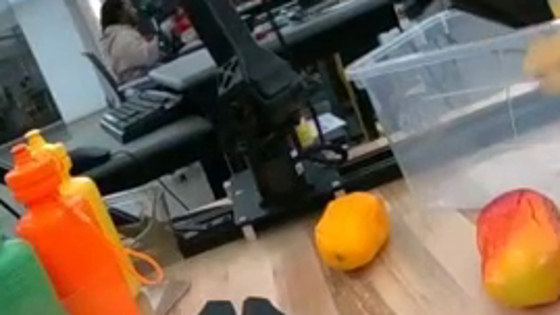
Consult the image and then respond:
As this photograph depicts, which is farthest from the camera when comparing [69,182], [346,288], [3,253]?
[69,182]

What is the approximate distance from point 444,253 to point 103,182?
0.752 metres

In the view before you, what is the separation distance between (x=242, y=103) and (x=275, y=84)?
41mm

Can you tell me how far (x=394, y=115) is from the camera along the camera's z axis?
0.636 meters

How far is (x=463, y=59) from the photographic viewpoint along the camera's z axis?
563 mm

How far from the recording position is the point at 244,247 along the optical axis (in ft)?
2.453

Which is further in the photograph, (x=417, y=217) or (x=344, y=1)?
(x=344, y=1)

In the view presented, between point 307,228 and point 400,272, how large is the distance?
0.180 meters

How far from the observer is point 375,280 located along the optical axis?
1.856ft

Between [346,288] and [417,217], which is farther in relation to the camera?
[417,217]

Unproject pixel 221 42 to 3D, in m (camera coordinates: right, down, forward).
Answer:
(-0.065, -0.122, 0.736)

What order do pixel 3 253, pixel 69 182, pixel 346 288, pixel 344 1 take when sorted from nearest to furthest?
pixel 3 253, pixel 346 288, pixel 69 182, pixel 344 1

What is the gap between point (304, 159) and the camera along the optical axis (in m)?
0.809

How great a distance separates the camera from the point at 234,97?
739 millimetres

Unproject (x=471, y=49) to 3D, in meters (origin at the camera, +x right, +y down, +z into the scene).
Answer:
(0.142, -0.081, 0.549)

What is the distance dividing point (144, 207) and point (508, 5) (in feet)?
1.331

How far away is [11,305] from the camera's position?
48.5 cm

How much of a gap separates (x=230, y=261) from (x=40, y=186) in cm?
23.0

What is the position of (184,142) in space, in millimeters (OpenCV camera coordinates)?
(-176, -26, 1221)

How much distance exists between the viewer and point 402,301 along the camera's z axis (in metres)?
0.519

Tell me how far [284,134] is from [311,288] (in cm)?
22.8

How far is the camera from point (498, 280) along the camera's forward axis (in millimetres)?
437

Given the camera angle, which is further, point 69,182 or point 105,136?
point 105,136
